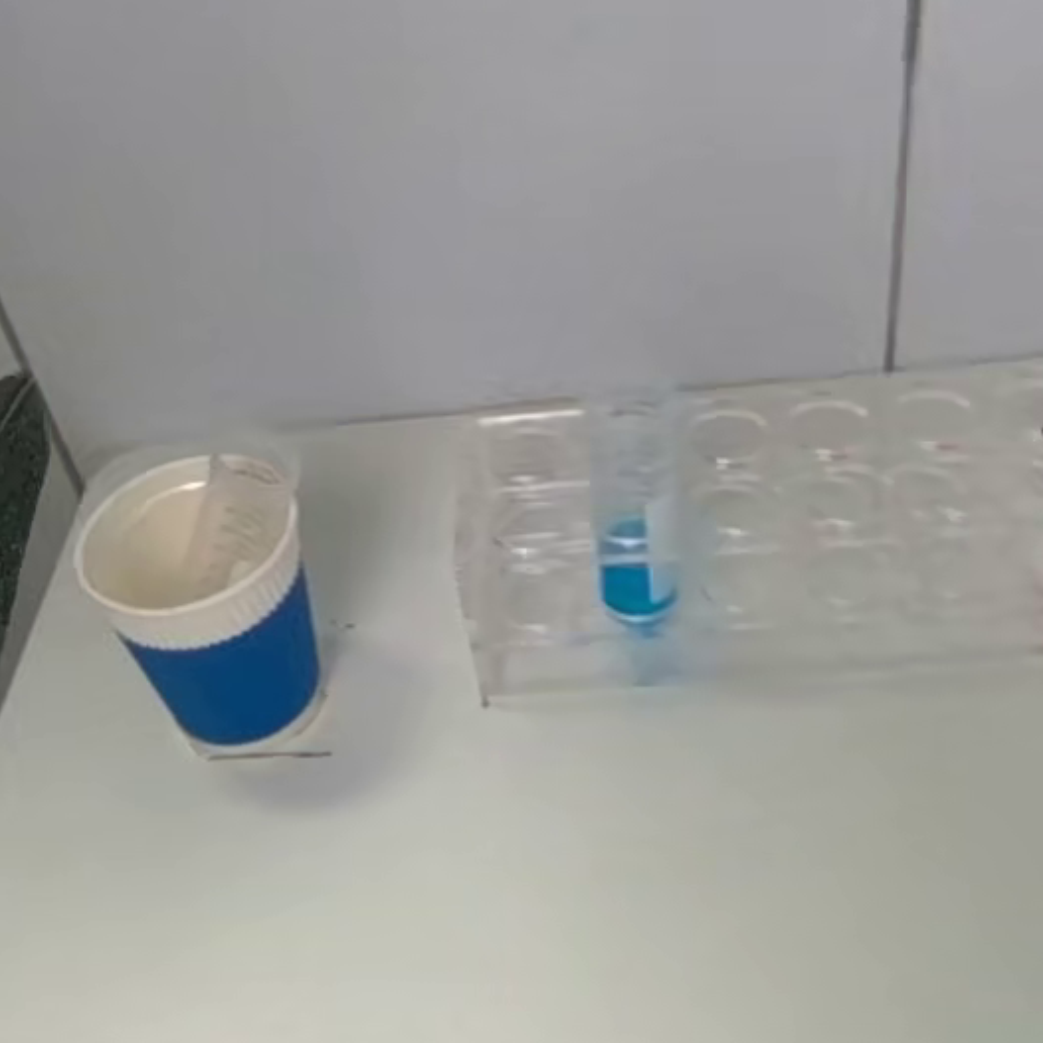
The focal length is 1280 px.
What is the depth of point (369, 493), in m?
0.600
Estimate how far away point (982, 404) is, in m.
0.549
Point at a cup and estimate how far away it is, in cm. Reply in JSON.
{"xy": [220, 642], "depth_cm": 43.7}
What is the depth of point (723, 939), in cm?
40.1
